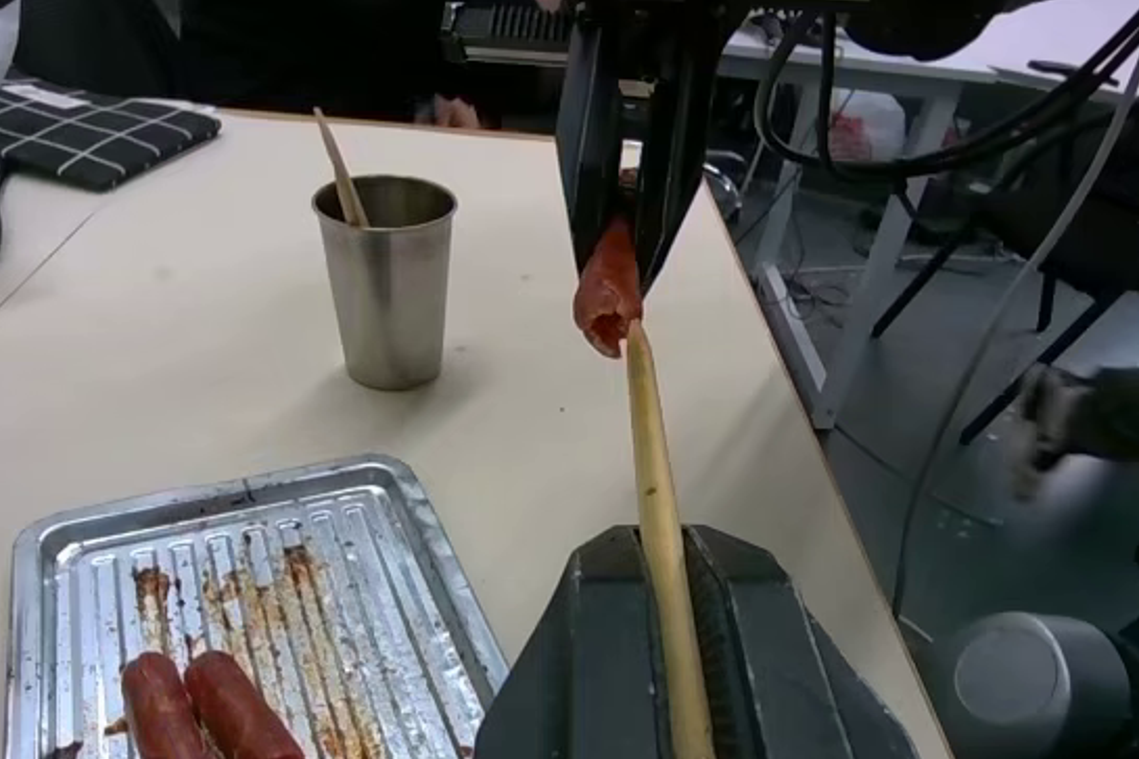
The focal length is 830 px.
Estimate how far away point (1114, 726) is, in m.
0.414
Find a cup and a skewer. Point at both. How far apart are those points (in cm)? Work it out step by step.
Cup: pixel (387, 277), depth ~ 36.4 cm
Skewer: pixel (659, 507), depth ~ 9.7 cm
Difference across the image ~ 13.9 cm
Depth difference = 36.4 - 9.7 = 26.7 cm
Total distance = sqrt(difference across the image**2 + depth difference**2) = sqrt(13.9**2 + 26.7**2) = 30.1 cm
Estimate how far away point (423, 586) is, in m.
0.295
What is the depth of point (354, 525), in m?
0.318
